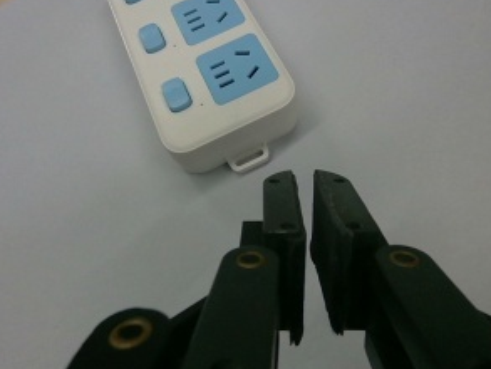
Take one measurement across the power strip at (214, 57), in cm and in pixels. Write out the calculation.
Actual size ~ 6.9 cm
Endpoints: (142, 85), (265, 38)
Size in pixels = sqrt((265 - 142)**2 + (85 - 38)**2) = 132 px
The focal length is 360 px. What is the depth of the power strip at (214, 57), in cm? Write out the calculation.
Distance from the camera = focal length * actual size / size in pixels = 360 * 6.9 / 132 = 18.8 cm
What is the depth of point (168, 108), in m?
0.181
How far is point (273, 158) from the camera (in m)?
0.196
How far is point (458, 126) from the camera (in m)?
0.192
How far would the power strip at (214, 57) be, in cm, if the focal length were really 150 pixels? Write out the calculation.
Distance from the camera = focal length * actual size / size in pixels = 150 * 6.9 / 132 = 7.8 cm
